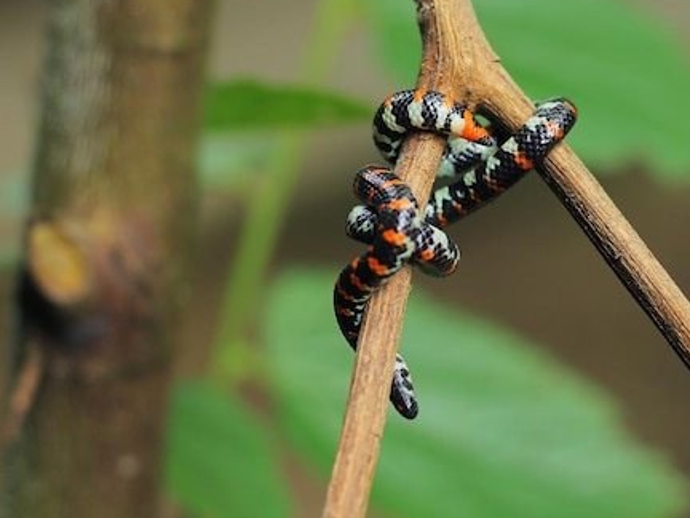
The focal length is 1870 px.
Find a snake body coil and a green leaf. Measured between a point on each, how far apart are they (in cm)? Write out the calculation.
Snake body coil: pixel (443, 208), depth ≈ 41.4 cm
Green leaf: pixel (566, 51), depth ≈ 55.3 cm
Difference across the image ≈ 5.8 cm
Depth difference = 55.3 - 41.4 = 13.9 cm
Straight-line distance = √(difference across the image² + depth difference²) = √(5.8² + 13.9²) = 15.1 cm
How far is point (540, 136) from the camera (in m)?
0.377
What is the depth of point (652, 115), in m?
0.565
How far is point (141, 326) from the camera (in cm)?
47.7
